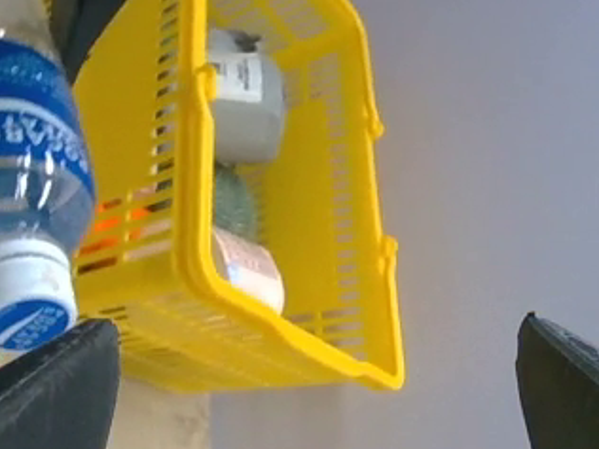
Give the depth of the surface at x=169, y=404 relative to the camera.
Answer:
About 29.8 inches
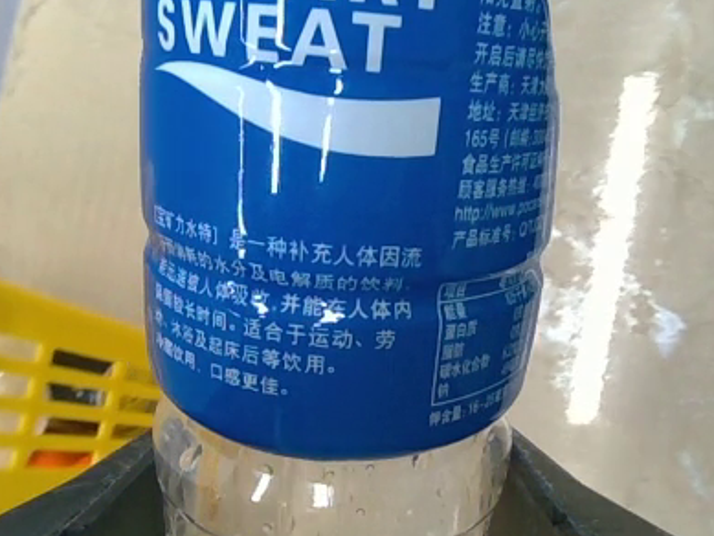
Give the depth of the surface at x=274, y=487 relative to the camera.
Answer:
About 3.9 inches
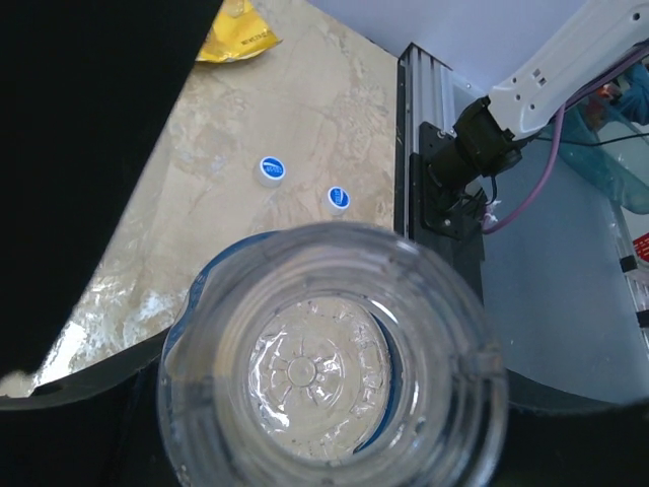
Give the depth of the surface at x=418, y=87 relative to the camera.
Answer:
About 26.3 inches
